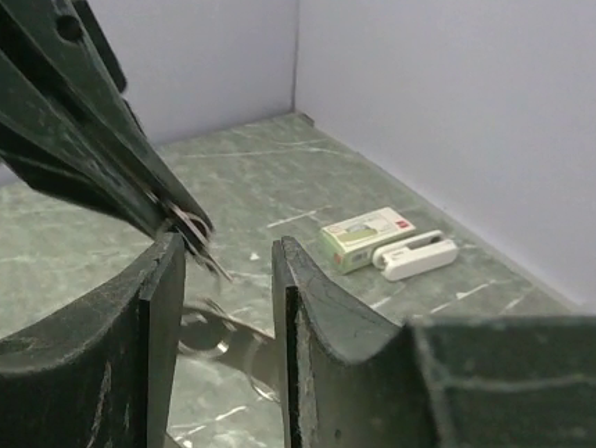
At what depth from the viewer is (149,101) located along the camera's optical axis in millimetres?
878

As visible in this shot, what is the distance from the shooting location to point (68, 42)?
0.160m

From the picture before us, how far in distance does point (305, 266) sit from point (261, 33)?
88.9 cm

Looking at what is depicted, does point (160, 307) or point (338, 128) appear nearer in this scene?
point (160, 307)

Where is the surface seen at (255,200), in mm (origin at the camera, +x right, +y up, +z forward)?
(-63, 35, 798)

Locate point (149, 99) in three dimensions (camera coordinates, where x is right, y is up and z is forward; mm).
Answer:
(-248, 207, 876)

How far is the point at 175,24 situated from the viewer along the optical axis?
32.73 inches

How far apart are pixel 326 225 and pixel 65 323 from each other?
682 millimetres

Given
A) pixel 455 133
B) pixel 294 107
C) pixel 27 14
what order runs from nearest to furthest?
pixel 27 14, pixel 455 133, pixel 294 107

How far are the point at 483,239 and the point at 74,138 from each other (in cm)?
67.7

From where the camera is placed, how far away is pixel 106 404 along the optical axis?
0.069 metres

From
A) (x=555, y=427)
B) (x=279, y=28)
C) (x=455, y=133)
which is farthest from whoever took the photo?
(x=279, y=28)

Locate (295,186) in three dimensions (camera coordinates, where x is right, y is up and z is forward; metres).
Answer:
(-0.004, 0.058, 0.832)

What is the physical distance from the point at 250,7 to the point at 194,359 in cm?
60.2

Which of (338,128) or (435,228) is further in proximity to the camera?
(338,128)

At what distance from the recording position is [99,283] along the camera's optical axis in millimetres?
641

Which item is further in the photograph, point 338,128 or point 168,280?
point 338,128

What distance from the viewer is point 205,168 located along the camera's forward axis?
858mm

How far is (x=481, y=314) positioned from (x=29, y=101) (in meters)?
0.585

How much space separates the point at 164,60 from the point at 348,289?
0.478 m

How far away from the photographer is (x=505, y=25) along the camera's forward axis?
0.641 m

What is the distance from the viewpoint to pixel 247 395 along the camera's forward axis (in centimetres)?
53.7

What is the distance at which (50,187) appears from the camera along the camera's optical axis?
0.663 ft
